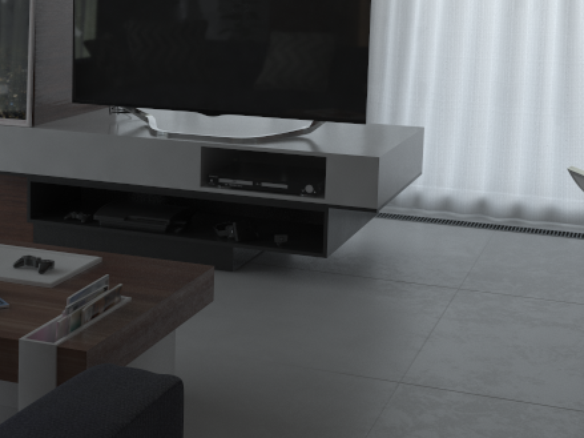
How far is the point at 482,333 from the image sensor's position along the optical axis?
3.97 meters

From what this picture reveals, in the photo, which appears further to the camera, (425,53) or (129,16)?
(425,53)

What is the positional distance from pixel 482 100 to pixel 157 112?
5.07 feet

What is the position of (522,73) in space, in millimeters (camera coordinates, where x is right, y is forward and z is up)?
(1058, 5567, 677)

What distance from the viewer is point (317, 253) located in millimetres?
4372

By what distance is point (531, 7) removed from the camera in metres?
5.51

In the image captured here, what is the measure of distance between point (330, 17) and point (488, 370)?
149 centimetres

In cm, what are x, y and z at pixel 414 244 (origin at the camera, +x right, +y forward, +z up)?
(51, 515, -10)

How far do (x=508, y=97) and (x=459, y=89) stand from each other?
24 cm

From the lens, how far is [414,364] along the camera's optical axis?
11.9ft

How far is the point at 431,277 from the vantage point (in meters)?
4.63

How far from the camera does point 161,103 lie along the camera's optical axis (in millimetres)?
4655

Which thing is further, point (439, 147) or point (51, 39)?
point (439, 147)

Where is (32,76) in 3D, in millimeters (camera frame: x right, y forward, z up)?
(-1035, 4597, 566)

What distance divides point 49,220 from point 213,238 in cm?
70

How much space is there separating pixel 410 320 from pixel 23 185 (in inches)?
66.8

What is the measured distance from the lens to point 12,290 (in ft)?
9.70

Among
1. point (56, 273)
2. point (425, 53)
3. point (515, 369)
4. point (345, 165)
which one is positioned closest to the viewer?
point (56, 273)

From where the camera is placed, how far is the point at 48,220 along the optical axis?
469 centimetres

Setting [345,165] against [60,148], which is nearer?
[345,165]

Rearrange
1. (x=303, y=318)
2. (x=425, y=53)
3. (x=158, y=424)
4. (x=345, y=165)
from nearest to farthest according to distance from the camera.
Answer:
(x=158, y=424) → (x=303, y=318) → (x=345, y=165) → (x=425, y=53)

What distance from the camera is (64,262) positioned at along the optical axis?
323cm

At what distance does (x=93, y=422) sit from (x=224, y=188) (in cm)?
274
